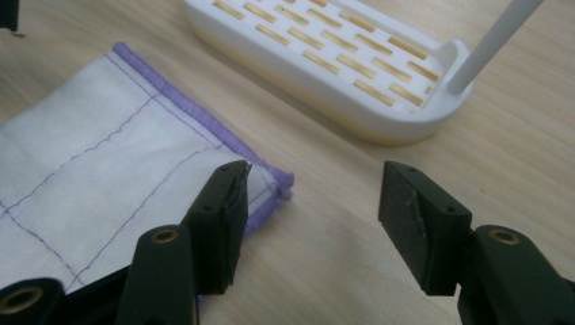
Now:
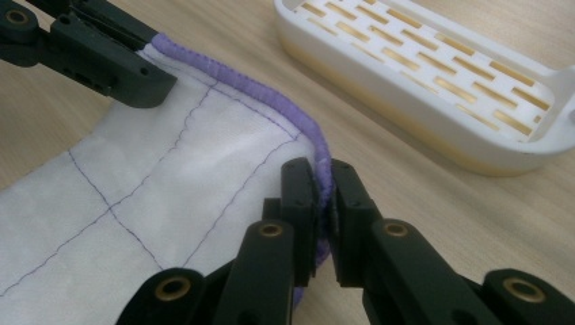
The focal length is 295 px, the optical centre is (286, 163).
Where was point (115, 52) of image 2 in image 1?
moved
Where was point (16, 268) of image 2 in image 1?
out of view
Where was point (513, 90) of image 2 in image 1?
[408, 63]
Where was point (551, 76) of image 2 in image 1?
[438, 49]
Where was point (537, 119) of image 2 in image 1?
[428, 91]
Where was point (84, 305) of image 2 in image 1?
out of view
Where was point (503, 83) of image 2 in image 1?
[400, 57]
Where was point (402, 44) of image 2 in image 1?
[307, 23]
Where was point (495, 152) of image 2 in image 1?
[386, 123]
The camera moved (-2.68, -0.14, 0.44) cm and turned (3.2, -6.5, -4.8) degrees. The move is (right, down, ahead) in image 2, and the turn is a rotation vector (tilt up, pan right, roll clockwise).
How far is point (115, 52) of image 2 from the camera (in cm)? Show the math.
Match in image 1: it moved, so can't triangulate
Depth: about 10.5 cm
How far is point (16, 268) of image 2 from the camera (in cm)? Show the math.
Match in image 1: out of view, so can't triangulate
Depth: about 11.7 cm
